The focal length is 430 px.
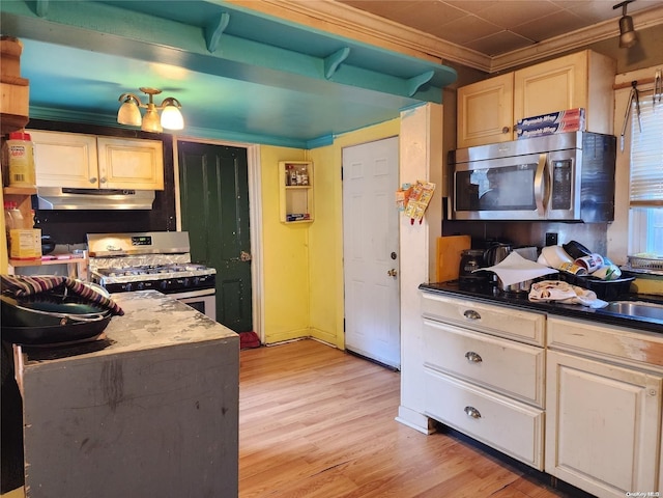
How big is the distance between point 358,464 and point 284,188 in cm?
279

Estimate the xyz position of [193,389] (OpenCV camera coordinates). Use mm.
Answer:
(-384, 390, 1207)

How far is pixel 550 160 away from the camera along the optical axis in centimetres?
222

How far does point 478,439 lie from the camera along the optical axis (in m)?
2.34

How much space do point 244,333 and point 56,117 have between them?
249 centimetres

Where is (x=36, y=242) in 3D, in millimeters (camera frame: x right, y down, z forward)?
(-1026, -23, 1514)

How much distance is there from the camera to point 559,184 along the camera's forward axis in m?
2.20

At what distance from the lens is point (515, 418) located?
2.15 metres

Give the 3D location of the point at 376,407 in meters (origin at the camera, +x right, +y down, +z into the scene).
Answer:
(0.31, 1.10, 3.03)

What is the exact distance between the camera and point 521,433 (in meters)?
2.12

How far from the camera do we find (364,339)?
4031 mm

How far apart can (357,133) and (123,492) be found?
3.39 metres

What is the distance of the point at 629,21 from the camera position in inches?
86.1

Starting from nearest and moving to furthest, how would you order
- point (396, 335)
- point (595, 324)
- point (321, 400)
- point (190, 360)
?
point (190, 360), point (595, 324), point (321, 400), point (396, 335)

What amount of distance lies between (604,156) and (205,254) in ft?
10.8

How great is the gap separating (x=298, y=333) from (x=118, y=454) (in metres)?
3.61

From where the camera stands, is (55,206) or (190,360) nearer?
(190,360)

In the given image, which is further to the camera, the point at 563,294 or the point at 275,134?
the point at 275,134

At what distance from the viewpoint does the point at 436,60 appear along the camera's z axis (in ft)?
8.70

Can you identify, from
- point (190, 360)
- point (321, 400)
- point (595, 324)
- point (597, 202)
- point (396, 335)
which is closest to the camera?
point (190, 360)

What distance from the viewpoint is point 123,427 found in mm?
1119

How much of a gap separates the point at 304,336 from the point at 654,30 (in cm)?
380

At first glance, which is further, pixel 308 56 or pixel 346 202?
pixel 346 202
